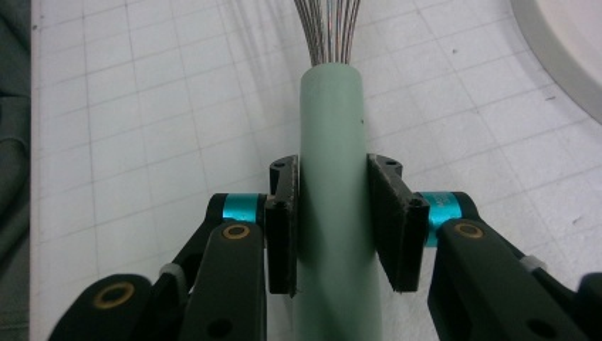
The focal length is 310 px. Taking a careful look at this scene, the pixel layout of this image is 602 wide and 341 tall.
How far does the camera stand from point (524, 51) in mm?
140

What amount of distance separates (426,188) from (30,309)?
6.23 inches

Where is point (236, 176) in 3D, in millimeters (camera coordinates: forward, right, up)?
(128, -27, -3)

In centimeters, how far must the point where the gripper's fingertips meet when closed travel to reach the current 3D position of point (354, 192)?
2.6

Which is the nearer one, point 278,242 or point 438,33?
point 278,242

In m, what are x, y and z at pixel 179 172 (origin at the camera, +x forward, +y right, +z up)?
(0.130, -0.051, -0.001)

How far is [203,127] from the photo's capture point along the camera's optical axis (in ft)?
0.450

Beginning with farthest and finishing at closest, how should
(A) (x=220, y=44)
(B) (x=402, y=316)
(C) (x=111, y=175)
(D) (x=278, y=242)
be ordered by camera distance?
(A) (x=220, y=44), (C) (x=111, y=175), (B) (x=402, y=316), (D) (x=278, y=242)

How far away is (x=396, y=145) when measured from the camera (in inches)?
5.05

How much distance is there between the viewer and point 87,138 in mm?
139

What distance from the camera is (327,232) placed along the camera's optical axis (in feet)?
0.272

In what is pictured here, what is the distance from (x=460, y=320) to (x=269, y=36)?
141 millimetres

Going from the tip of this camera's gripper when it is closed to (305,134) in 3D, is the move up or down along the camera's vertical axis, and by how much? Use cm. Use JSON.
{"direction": "up", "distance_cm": 1.8}

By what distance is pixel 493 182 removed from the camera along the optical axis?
120 mm

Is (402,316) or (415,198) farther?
(402,316)

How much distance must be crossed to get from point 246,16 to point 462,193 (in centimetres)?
13.5

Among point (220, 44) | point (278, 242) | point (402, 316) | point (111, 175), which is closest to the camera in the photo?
point (278, 242)

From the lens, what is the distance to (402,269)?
0.074m

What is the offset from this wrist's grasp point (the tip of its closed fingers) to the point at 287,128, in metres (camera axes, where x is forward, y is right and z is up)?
(0.022, -0.015, 0.024)

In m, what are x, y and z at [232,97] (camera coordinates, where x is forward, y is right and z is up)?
(0.141, -0.032, 0.033)

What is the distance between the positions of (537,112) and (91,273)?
0.192 meters

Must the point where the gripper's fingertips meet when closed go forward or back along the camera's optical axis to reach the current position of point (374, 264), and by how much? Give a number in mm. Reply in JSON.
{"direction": "back", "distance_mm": 28}

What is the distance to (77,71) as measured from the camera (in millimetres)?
153

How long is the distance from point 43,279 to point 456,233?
0.146 meters

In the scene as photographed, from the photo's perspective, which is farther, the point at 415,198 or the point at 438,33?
the point at 438,33

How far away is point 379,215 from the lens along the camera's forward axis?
84mm

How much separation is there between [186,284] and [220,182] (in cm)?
6.5
